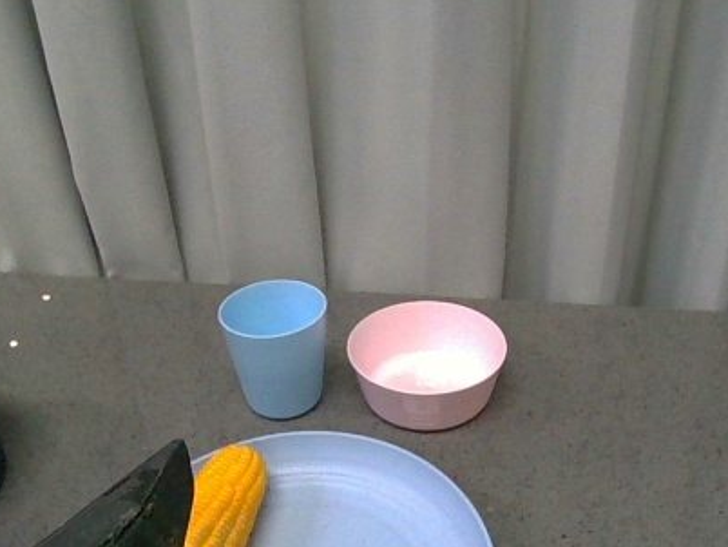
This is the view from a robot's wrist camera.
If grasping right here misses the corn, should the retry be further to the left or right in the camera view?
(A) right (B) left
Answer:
(B) left
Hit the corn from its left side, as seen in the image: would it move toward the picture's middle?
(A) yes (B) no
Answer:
(A) yes
